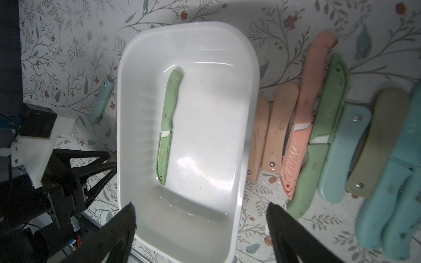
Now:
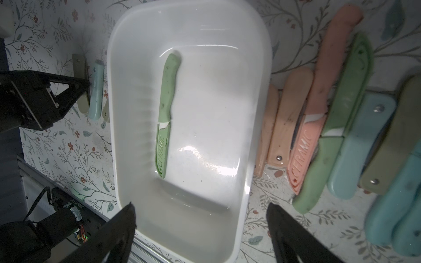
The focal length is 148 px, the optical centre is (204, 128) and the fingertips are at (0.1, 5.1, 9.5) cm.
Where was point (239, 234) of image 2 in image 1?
[234, 238]
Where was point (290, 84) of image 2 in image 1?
[279, 97]
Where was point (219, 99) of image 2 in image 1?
[216, 110]
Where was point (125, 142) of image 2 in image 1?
[129, 148]
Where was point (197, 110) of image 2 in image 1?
[197, 120]
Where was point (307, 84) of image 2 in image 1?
[294, 97]
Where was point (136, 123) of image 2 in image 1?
[139, 132]
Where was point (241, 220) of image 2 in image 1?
[236, 222]
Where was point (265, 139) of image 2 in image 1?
[258, 146]
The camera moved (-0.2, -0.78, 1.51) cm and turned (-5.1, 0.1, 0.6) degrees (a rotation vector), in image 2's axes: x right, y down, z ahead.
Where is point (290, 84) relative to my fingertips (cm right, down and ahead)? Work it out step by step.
In image 1: (279, 97)
Lens distortion: small
With the camera's turn undone = (279, 97) rotated by (5.1, -0.1, -0.6) degrees = (280, 82)
Disparity in x = 280 - 290 = -10 px
Pixels from centre = 280 - 204 = 76 px
Depth = (focal length * move right - pixels from centre * move ahead) / disparity = (148 * (-0.2) - 76 * 1.51) / (-10) = (-29.6 - 114.76) / (-10) = -144.36 / (-10) = 14.4 cm
Right of the camera: about 8.4 cm
Down from the camera: about -4.1 cm
Offset = (right, down, depth) - fingertips = (8.4, -4.1, 14.4) - (0.1, 5.1, 9.5) = (8.3, -9.2, 4.9) cm
Is that point where the fingertips would close? no
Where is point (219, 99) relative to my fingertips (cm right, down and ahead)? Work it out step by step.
In image 1: (216, 110)
Lens distortion: small
With the camera's turn undone = (216, 110) rotated by (5.1, -0.1, -0.6) degrees = (216, 96)
Disparity in x = 216 - 219 = -3 px, too small to triangulate
Estimated depth: about 18.4 cm
Right of the camera: about 1.9 cm
Down from the camera: about -3.4 cm
Offset = (right, down, depth) - fingertips = (1.9, -3.4, 18.4) - (0.1, 5.1, 9.5) = (1.8, -8.5, 8.9) cm
Is that point where the fingertips would close? no
